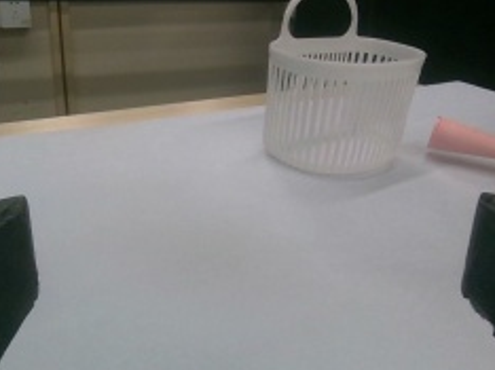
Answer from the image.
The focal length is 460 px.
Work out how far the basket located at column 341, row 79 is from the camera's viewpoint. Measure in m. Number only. 0.334
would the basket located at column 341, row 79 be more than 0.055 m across Yep
